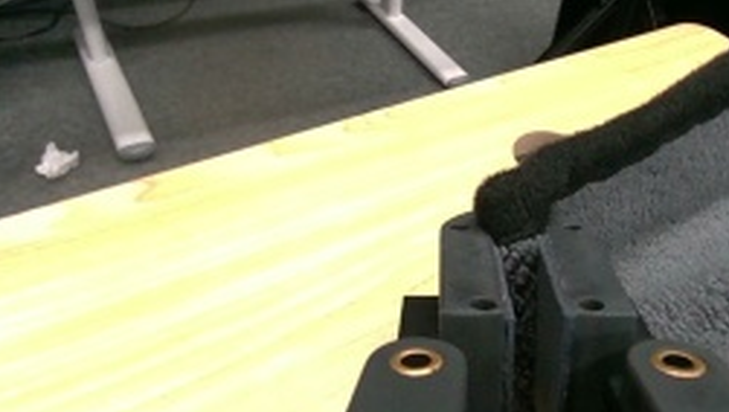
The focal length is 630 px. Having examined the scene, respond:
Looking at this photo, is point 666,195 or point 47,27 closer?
point 666,195

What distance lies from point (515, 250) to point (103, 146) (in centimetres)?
133.1

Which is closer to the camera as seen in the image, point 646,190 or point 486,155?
point 646,190

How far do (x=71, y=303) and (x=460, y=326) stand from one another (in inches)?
9.90

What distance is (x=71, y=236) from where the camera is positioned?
12.38 inches

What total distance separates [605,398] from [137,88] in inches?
59.09

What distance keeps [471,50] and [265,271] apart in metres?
1.487

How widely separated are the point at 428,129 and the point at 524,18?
62.52 inches

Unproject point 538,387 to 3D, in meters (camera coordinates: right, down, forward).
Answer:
(0.024, 0.025, 0.085)

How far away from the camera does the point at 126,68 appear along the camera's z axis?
1506mm

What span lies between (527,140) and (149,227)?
0.220m

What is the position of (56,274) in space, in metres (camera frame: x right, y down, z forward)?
(-0.134, 0.031, 0.297)

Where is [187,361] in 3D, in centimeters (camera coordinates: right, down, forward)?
(-7.1, 6.4, 26.8)

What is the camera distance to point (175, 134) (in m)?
1.349

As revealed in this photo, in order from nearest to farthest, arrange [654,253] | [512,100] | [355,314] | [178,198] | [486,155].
[654,253]
[355,314]
[178,198]
[486,155]
[512,100]

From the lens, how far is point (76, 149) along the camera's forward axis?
1.300 meters

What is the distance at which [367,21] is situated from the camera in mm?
1738

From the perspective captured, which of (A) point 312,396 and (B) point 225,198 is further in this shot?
(B) point 225,198

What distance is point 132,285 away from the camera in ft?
0.965

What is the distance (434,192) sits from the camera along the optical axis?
13.64 inches

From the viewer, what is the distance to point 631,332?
71 millimetres

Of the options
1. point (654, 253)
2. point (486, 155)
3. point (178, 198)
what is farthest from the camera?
point (486, 155)

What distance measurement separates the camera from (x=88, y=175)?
4.092 ft
